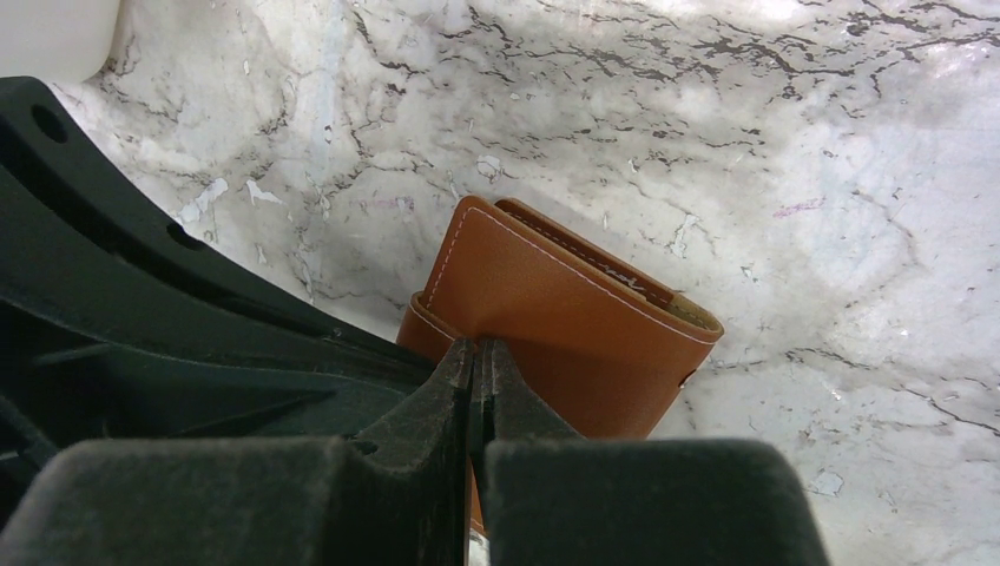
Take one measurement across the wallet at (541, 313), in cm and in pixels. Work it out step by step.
Real size ~ 7.7 cm
Endpoints: (435, 261), (681, 382)
Size in pixels = sqrt((681 - 435)**2 + (382 - 261)**2) = 274 px
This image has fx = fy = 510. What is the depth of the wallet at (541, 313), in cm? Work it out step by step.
Depth = focal length * real size / size in pixels = 510 * 7.7 / 274 = 14.3 cm
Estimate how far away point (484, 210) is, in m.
0.140
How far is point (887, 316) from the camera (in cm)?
12.2
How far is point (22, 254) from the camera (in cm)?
8.0
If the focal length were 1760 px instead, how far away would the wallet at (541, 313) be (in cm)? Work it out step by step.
Depth = focal length * real size / size in pixels = 1760 * 7.7 / 274 = 49.5 cm
